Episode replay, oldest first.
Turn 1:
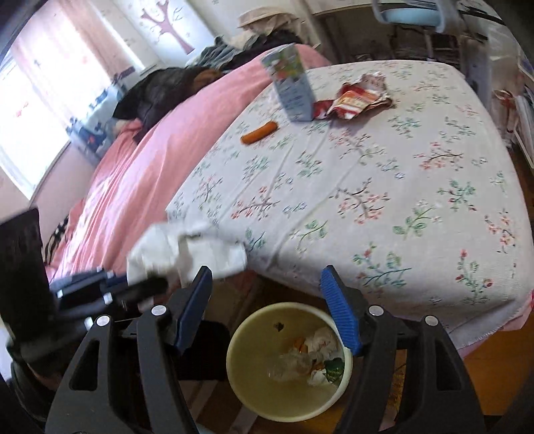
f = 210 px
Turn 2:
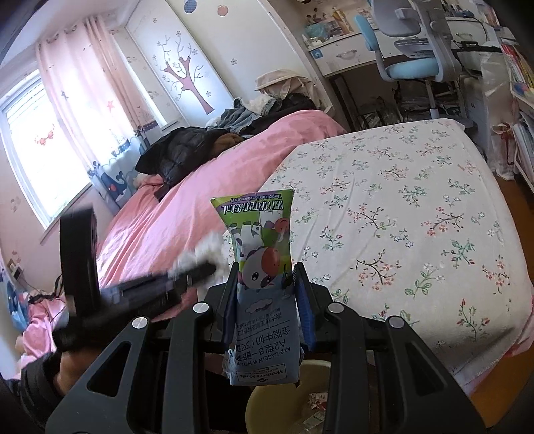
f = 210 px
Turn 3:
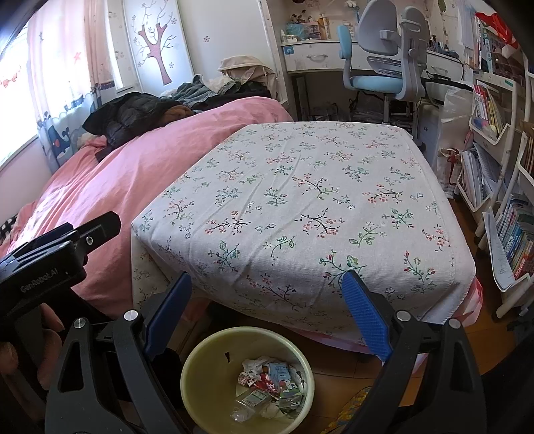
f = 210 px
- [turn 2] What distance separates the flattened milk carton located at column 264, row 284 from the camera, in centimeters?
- The depth is 10.1 cm.
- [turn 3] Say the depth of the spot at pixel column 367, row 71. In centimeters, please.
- Somewhere near 86.7 cm.
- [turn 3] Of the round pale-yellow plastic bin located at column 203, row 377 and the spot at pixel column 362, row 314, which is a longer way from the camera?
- The round pale-yellow plastic bin located at column 203, row 377 sits farther back.
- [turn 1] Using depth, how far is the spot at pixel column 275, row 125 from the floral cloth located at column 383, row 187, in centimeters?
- Best guess: 20.8 cm.
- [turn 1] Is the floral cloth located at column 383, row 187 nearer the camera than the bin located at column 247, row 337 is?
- yes
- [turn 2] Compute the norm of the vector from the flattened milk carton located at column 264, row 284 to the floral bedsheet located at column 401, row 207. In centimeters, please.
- Straight line: 23.0 cm.
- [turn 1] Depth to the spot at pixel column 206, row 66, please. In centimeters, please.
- Maybe 86.3 cm.
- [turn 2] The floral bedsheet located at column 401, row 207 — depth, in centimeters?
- The depth is 23.3 cm.
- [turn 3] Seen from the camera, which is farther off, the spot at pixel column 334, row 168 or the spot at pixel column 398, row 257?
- The farther one is the spot at pixel column 334, row 168.
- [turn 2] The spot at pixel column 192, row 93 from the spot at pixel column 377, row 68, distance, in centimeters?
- Close to 154.0 cm.
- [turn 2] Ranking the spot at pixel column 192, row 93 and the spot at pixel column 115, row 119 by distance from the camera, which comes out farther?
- The spot at pixel column 192, row 93 is deeper.
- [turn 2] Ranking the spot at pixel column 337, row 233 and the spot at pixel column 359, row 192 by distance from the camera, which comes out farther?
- The more distant is the spot at pixel column 359, row 192.
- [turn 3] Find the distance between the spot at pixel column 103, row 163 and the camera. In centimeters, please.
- Roughly 57.3 cm.
